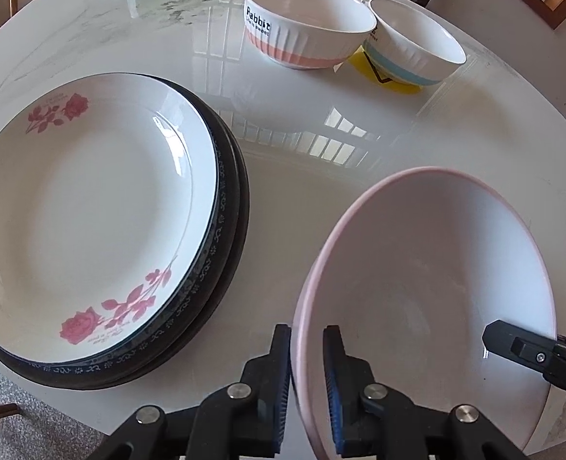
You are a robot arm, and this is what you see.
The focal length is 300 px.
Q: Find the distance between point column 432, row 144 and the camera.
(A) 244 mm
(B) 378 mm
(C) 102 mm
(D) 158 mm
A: A
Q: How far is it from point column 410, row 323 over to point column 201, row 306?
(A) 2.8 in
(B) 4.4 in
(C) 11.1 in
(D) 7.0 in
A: B
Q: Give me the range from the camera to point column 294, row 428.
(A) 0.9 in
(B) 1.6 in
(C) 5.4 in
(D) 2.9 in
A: C
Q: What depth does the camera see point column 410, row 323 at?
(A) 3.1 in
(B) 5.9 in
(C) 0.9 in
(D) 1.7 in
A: B
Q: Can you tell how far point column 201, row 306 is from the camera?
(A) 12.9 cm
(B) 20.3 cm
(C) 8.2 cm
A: A
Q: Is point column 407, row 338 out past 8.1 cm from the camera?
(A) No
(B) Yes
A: B
